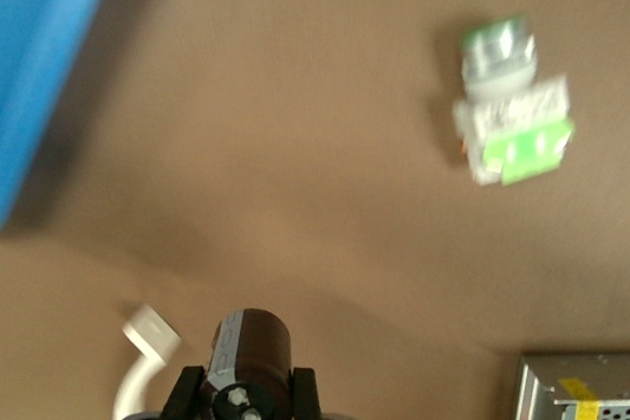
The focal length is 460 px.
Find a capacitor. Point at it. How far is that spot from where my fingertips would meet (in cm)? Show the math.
Where the fingertips would meet: at (246, 411), depth ≈ 16.4 cm
Capacitor: at (248, 375), depth ≈ 14.1 cm
Forward = object depth − fingertip depth = 14.1 − 16.4 = -2.3 cm
Right of the fingertips ≈ 0.2 cm
Down from the fingertips ≈ -2.0 cm
Total distance = √(forward² + right² + down²) = √((-2.3)² + 0.2² + (-2.0)²) = 3.1 cm
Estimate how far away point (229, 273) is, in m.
0.250
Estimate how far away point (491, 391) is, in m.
0.267
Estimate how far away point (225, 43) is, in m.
0.209
